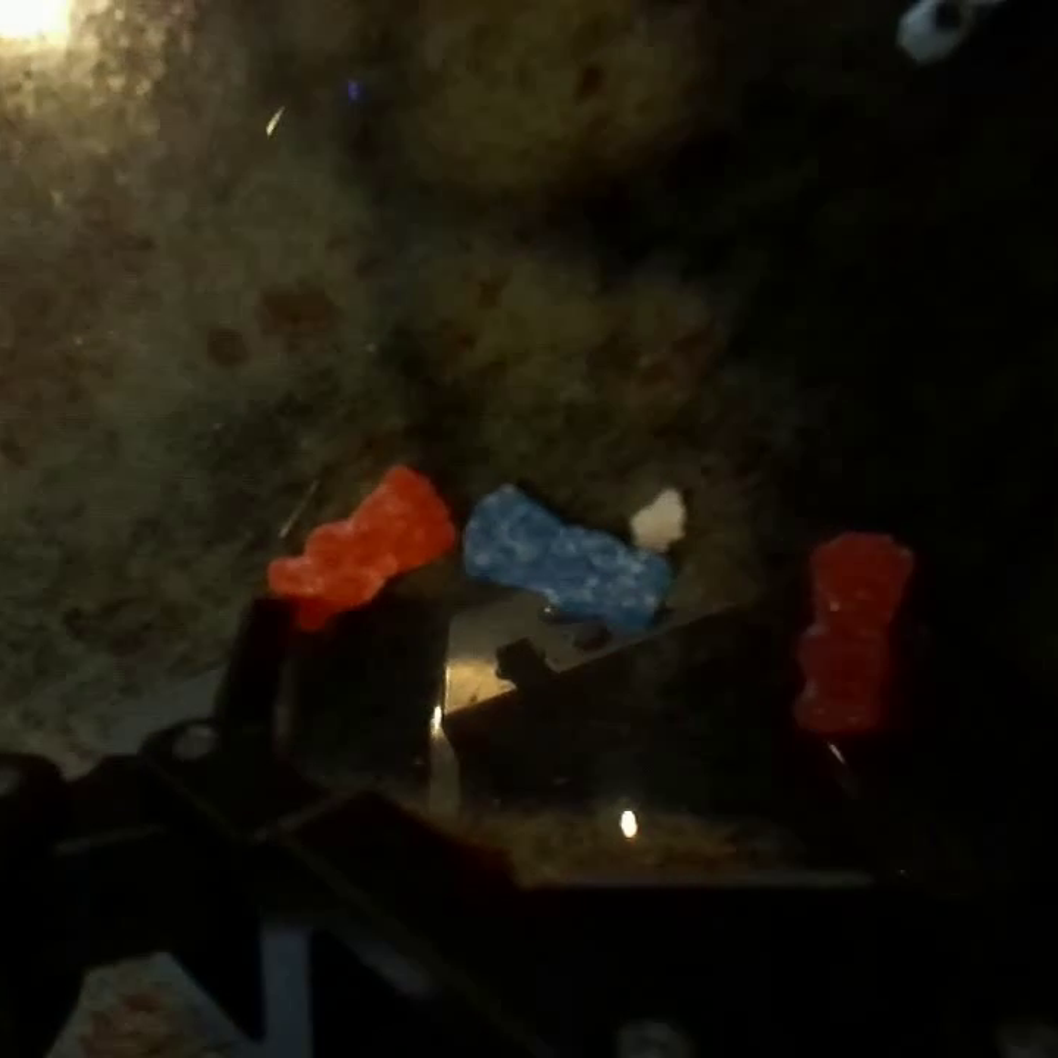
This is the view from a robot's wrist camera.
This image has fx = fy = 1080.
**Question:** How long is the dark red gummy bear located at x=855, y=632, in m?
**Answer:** 0.032 m

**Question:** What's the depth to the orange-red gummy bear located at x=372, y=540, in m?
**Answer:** 0.154 m

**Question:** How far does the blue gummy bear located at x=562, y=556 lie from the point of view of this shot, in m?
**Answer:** 0.156 m

